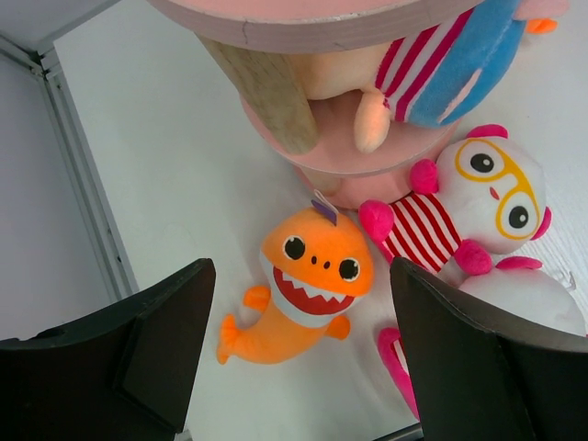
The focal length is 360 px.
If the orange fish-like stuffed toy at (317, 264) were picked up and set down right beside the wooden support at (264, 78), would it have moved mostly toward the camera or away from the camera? toward the camera
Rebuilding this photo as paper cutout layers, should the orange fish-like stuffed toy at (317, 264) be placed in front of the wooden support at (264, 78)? no
